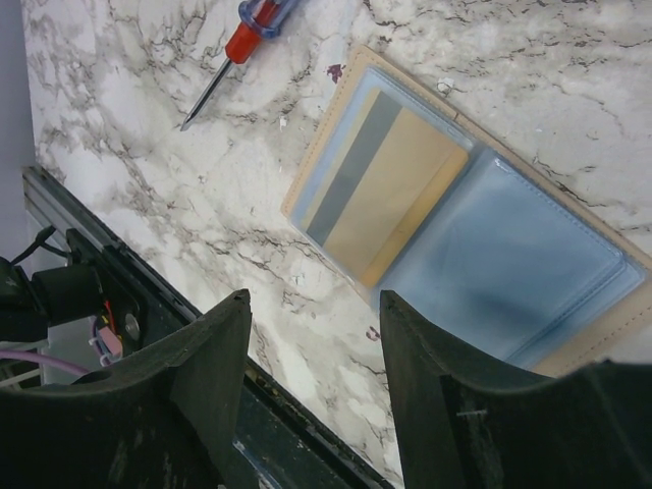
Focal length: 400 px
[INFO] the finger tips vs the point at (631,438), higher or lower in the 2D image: higher
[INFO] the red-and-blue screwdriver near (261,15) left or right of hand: left
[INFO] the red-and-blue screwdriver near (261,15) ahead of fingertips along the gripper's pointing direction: 142 millimetres
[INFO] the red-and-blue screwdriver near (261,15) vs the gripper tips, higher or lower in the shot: higher
